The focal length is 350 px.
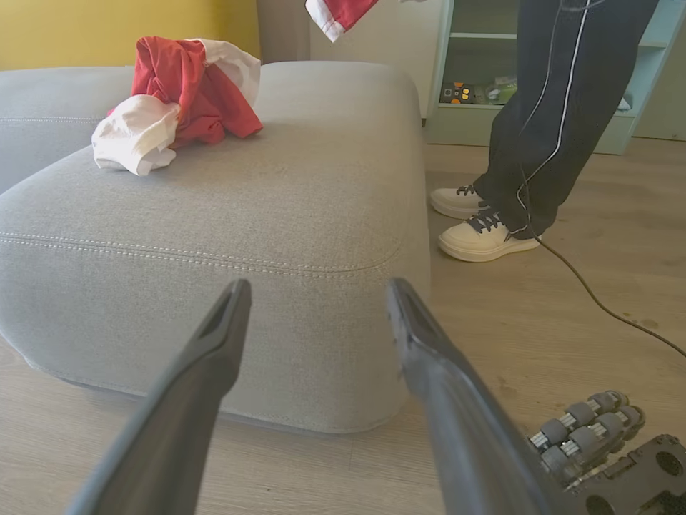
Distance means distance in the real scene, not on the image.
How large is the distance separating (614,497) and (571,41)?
67.0 cm

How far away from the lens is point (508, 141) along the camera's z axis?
0.80 metres

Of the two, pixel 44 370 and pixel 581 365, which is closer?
pixel 44 370

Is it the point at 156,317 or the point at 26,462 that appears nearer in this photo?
the point at 156,317

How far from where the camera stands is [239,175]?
40.6 centimetres

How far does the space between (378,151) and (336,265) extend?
0.23 meters

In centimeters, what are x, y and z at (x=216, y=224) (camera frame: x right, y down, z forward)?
(-12.8, -3.4, 35.1)

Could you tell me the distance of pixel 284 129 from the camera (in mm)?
518

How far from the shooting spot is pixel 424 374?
0.263 ft

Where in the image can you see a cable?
(623, 320)

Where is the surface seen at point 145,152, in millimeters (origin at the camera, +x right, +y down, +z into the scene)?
(-223, -118, 381)

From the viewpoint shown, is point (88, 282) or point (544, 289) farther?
point (544, 289)

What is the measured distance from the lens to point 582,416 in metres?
0.37

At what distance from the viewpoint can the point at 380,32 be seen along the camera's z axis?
1.42 meters

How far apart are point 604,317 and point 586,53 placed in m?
0.53

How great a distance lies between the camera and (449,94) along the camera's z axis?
150.9 cm

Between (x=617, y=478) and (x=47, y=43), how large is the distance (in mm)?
1799

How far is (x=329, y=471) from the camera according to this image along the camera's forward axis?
50.5 cm

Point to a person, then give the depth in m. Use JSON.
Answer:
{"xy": [544, 107], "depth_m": 0.687}
